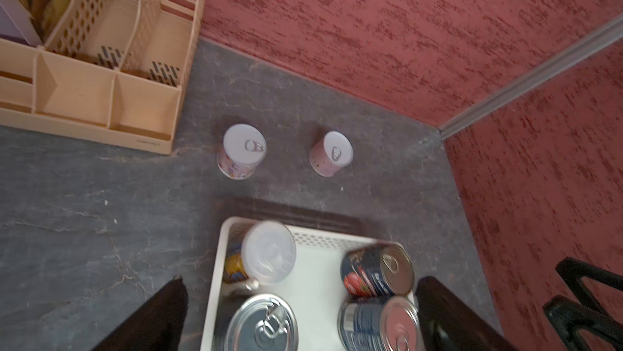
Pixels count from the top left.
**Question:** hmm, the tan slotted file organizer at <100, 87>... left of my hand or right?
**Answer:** To line up with the tan slotted file organizer at <100, 87>, the gripper must shift left.

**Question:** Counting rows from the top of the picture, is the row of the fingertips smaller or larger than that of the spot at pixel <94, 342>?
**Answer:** The row number is smaller for the fingertips.

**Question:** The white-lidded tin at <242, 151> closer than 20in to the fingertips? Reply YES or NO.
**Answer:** YES

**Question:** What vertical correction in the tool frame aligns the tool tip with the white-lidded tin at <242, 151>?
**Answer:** The TCP, moving up or down in the gripper's frame to center on the white-lidded tin at <242, 151>, needs to go 0.099m down.

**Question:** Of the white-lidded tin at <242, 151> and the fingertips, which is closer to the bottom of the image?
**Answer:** The fingertips are closer to the bottom edge than the white-lidded tin at <242, 151>.

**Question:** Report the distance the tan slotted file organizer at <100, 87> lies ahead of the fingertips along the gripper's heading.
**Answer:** Measured along the approach axis, the fingertips are short of the tan slotted file organizer at <100, 87> by 0.295m.

